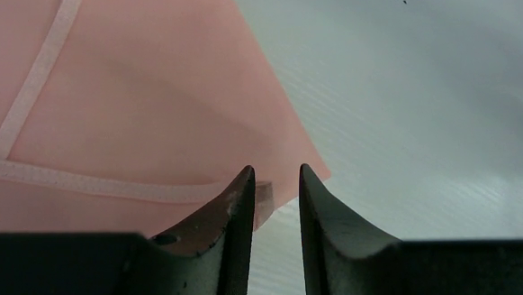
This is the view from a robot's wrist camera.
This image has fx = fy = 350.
**Question:** Are the gripper fingertips closer than 53 mm to the pink napkin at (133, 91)?
**Answer:** No.

